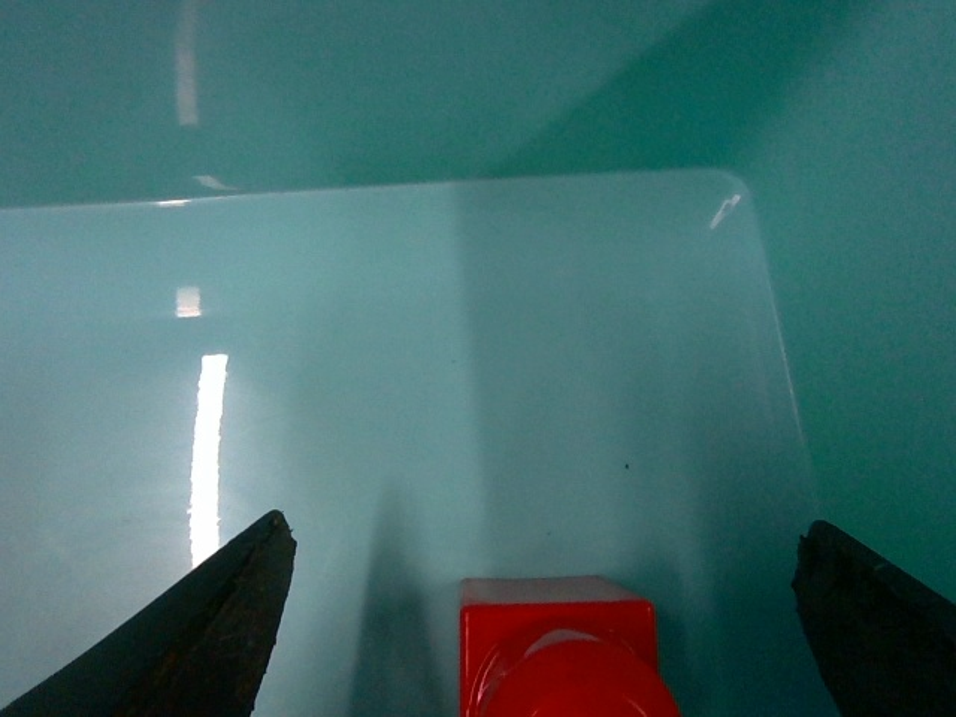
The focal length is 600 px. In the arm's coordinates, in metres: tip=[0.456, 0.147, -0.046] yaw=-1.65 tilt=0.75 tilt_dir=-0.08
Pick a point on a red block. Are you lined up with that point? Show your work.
Red block: pixel (556, 647)
Going straight down, the gripper lands at: (528, 509)
Offset right in the picture ~ 0.000 m
Offset up in the picture ~ -0.018 m
Picture right, in the arm's axes = (cos(yaw), sin(yaw)) = (cos(-1.65), sin(-1.65)) = (-0.079, -0.997)
Picture up, in the arm's axes = (-sin(yaw), cos(yaw)) = (0.997, -0.079)
Move = offset right * picture right + offset up * picture up = 0.000 * (-0.079, -0.997) + (-0.018) * (0.997, -0.079) = (-0.018, 0.001) m
New position = tip + move = (0.456, 0.147) + (-0.018, 0.001) = (0.438, 0.148) m
Length of the move = sqrt((-0.018)**2 + 0.001**2) = 0.018 m
Lined up (within 0.02 m)? 0.018 < 0.02, so yes
